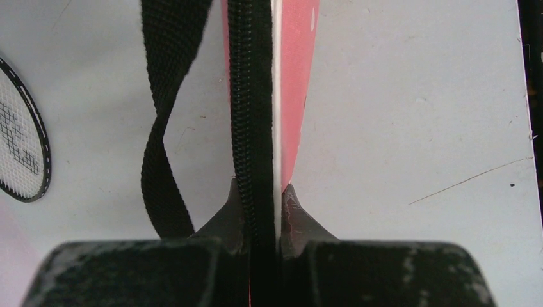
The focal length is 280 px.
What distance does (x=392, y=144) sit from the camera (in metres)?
0.191

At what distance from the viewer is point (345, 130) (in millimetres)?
200

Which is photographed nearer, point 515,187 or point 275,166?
point 275,166

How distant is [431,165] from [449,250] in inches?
6.90

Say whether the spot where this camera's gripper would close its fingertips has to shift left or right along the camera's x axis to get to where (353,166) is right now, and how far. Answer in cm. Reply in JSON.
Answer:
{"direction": "right", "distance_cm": 6.3}

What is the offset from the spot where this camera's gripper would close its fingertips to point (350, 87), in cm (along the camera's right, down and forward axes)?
(5.5, -6.3, 3.8)

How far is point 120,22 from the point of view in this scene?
0.239 metres

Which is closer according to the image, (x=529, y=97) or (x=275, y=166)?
(x=275, y=166)

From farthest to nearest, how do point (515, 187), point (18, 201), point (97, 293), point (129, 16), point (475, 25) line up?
point (18, 201)
point (129, 16)
point (515, 187)
point (475, 25)
point (97, 293)

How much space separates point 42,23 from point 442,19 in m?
0.355

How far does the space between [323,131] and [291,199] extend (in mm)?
103

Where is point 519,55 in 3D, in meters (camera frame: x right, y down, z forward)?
(0.134, -0.054, 0.148)

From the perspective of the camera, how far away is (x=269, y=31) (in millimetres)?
73

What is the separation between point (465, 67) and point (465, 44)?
0.042 feet

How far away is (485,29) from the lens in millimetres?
150

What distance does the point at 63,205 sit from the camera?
0.400 meters

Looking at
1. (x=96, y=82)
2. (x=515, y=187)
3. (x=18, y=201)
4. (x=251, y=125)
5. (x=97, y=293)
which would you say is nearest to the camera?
(x=97, y=293)

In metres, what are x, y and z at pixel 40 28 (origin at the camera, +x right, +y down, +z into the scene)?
(-0.239, -0.129, 0.280)

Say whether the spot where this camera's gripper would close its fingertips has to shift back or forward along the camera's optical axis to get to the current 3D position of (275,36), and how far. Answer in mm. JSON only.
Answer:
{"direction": "back", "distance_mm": 75}

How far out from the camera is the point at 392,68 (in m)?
0.173

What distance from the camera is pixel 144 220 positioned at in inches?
13.18

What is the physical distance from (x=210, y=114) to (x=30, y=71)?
0.243 metres

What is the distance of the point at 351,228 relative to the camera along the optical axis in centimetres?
22.8

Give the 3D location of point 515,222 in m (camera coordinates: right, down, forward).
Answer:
(0.159, 0.045, 0.179)

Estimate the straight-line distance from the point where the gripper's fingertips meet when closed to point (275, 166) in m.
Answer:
0.070

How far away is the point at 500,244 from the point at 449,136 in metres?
0.087
